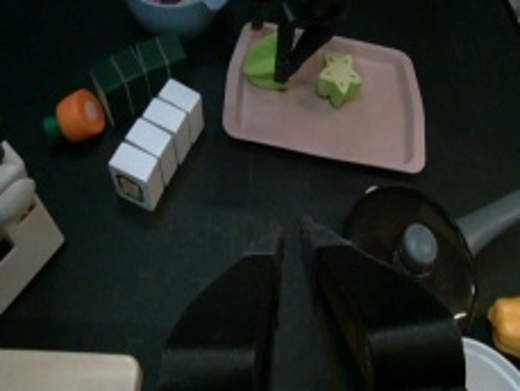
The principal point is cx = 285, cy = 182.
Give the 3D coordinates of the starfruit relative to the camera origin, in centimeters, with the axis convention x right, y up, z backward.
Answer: (5.8, 7.8, -36.3)
